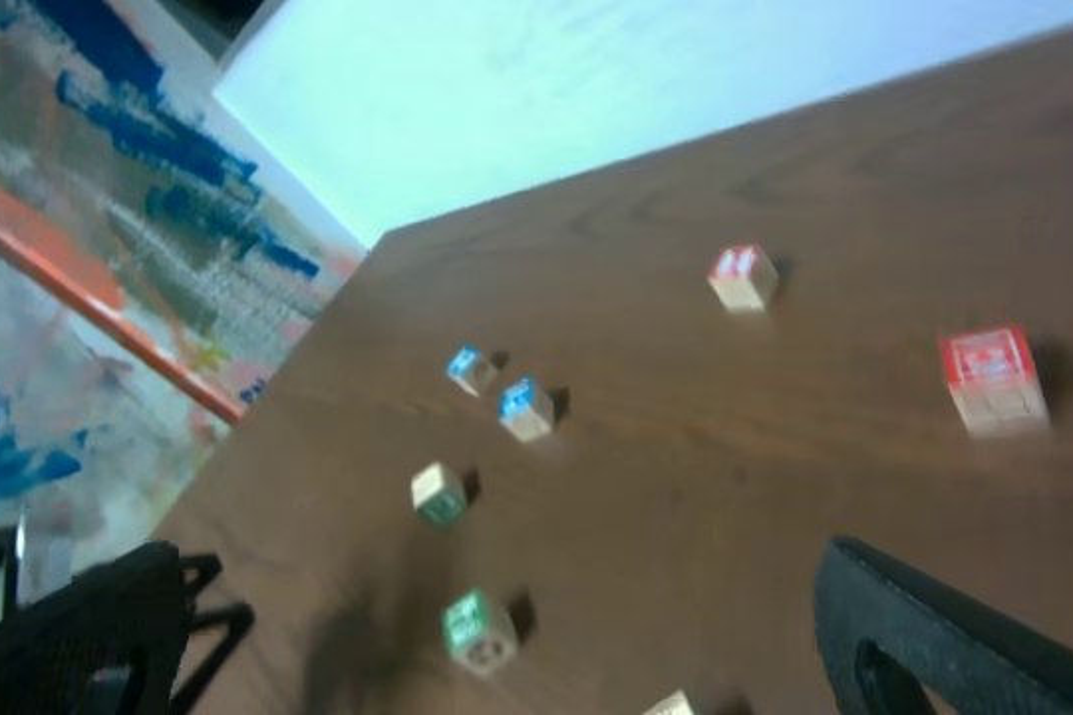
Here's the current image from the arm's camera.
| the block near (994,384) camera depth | 0.27 m |
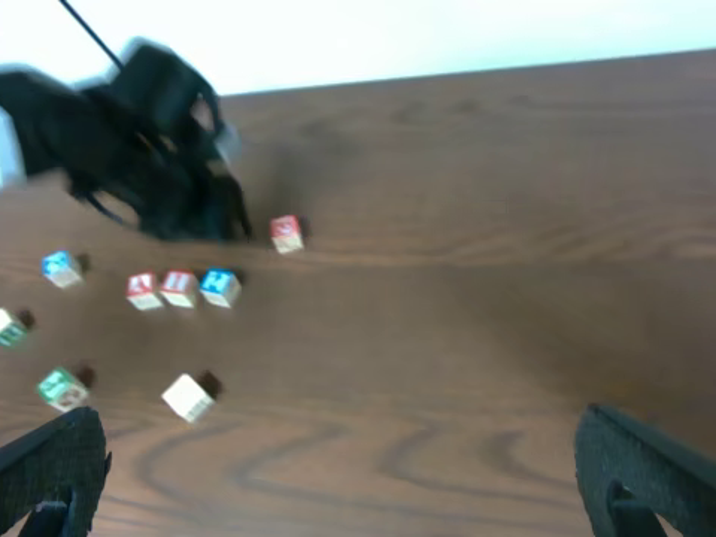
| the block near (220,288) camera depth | 0.54 m |
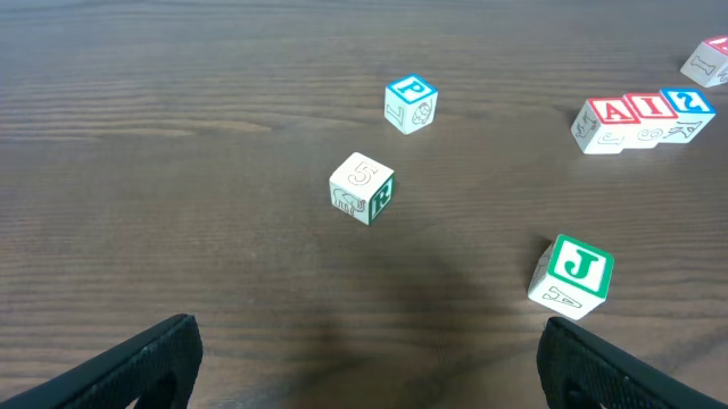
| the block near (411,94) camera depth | 0.28 m |
